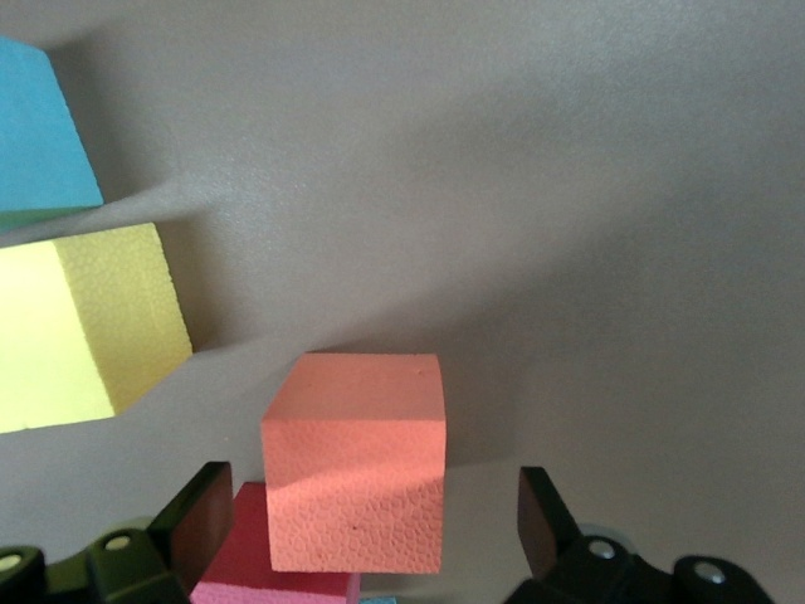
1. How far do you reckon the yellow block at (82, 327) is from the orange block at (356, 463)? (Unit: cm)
~10 cm
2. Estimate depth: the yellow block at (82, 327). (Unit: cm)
~15 cm
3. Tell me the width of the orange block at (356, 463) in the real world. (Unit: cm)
~6 cm
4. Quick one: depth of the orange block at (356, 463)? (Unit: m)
~0.16 m
